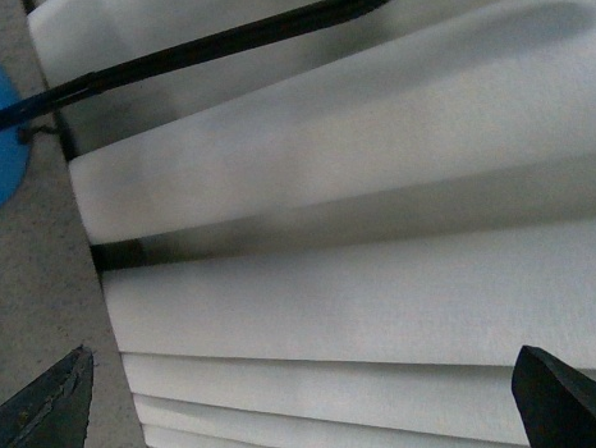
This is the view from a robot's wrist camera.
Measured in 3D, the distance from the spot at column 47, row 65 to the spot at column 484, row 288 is 0.349 meters.
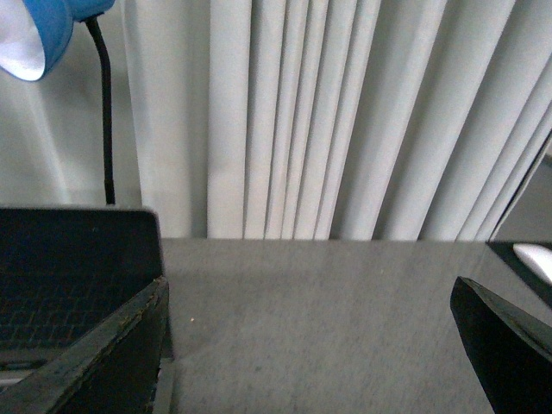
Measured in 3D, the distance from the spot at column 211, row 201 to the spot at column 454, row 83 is 0.394 meters.
